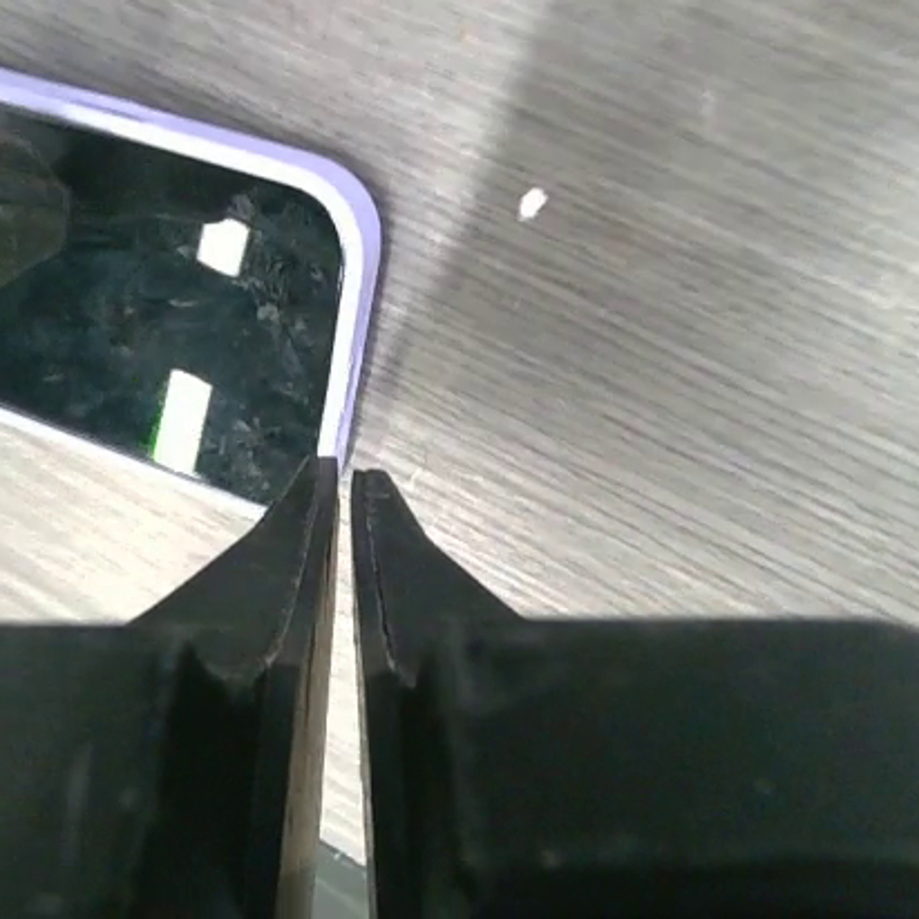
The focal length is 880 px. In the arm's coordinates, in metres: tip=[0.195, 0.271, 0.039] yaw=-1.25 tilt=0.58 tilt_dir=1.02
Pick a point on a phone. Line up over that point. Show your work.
Phone: pixel (191, 332)
Going straight down, the gripper lands at: (395, 420)
Gap right in the image ≈ -0.040 m
Gap up in the image ≈ 0.015 m
Image right, in the arm's axes = (cos(yaw), sin(yaw)) = (cos(-1.25), sin(-1.25)) = (0.315, -0.949)
Image up, in the arm's axes = (-sin(yaw), cos(yaw)) = (0.949, 0.315)
Move = gap right · image right + gap up · image up = -0.040 · (0.315, -0.949) + 0.015 · (0.949, 0.315) = (0.002, 0.043) m
Goal = tip + move = (0.195, 0.271) + (0.002, 0.043) = (0.197, 0.314) m
Distance to move = √(0.002² + 0.043²) = 0.043 m
Lined up already (within 0.02 m)? 0.043 ≥ 0.02, so no
